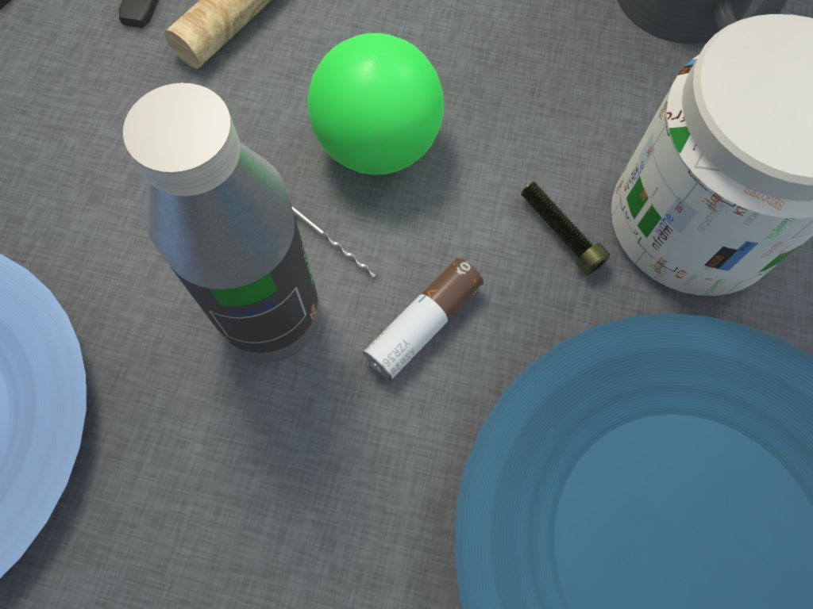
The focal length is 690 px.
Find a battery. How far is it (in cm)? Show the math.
Position in the image: (423, 318)
Edges: (374, 368), (474, 268)
Apparent size = sqrt((474 - 374)^2 + (368 - 268)^2) = 141 px
True size: about 6.6 cm
Distance from the camera = focal length * true size / apparent size = 690 * 6.6 / 141 = 32.3 cm
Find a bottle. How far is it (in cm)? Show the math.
Position in the image: (223, 222)
Edges: (168, 262), (282, 179)
Apparent size = sqrt((282 - 168)^2 + (262 - 179)^2) = 141 px
True size: about 4.7 cm
Distance from the camera = focal length * true size / apparent size = 690 * 4.7 / 141 = 23.0 cm
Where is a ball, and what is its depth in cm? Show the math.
Position in the image: (375, 104)
Edges: (375, 33), (375, 174)
Apparent size = 174 - 33 = 141 px
True size: about 6.4 cm
Distance from the camera = focal length * true size / apparent size = 690 * 6.4 / 141 = 31.3 cm
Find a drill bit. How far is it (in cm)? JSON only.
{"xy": [332, 241], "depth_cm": 34.6}
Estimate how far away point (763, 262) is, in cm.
30.0
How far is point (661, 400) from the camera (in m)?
0.314
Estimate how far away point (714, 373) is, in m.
0.314
